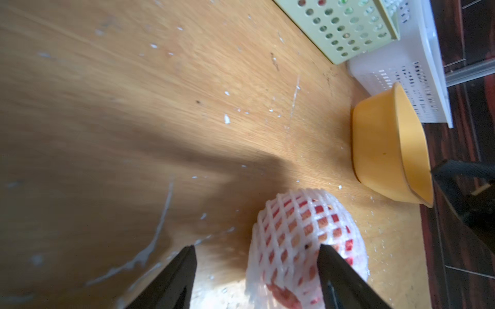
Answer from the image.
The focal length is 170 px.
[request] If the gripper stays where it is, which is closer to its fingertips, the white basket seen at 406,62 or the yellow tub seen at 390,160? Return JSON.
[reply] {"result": "yellow tub"}
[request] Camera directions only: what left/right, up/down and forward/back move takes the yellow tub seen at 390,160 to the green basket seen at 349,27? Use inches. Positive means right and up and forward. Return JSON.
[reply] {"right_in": -2.7, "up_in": 5.8, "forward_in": -1.0}
